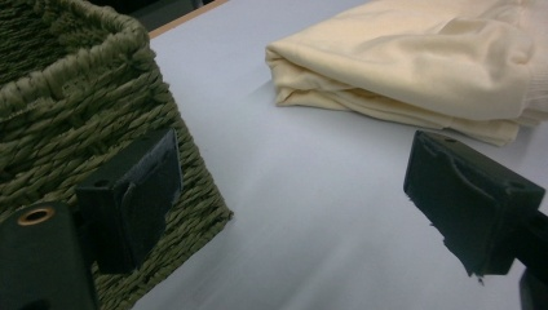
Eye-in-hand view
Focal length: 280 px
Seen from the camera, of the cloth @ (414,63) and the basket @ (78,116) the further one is the cloth.
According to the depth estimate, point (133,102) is 104 millimetres from the camera.
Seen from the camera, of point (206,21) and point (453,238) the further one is point (206,21).
